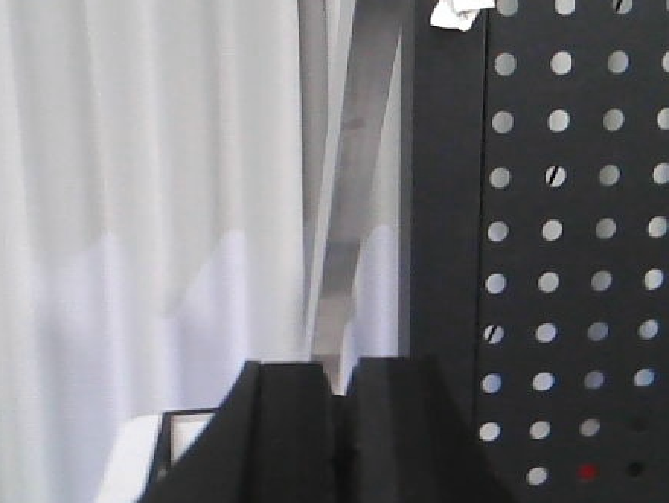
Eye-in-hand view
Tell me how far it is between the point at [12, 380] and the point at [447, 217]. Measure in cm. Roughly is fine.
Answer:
89
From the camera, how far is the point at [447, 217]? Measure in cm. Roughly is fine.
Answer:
22
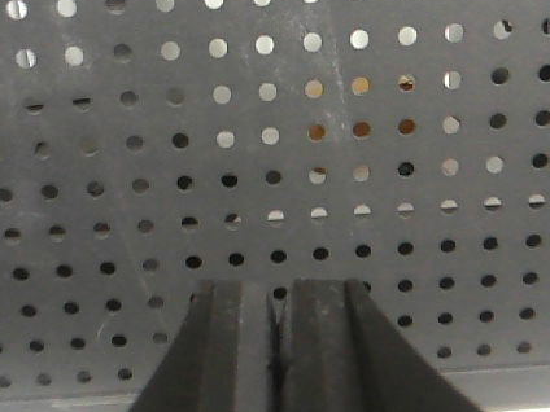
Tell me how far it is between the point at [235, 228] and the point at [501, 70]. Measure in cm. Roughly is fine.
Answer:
11
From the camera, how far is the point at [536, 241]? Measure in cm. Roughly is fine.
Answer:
25
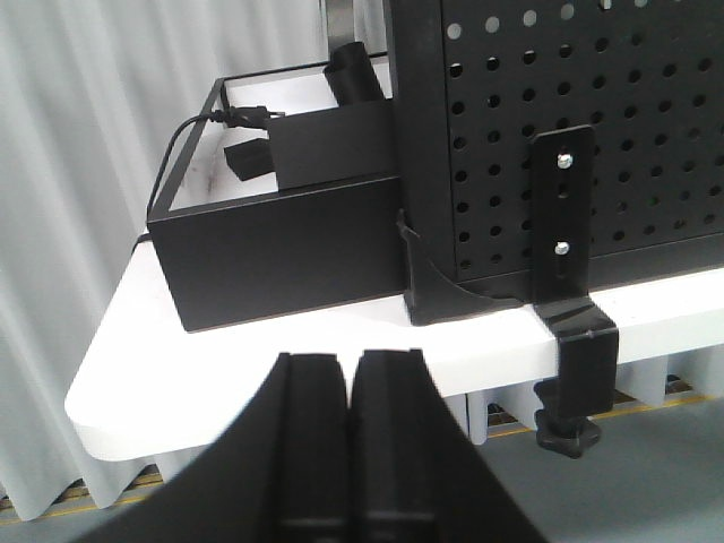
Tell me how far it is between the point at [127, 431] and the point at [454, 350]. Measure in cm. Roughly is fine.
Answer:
17
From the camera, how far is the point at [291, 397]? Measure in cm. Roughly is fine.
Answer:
9
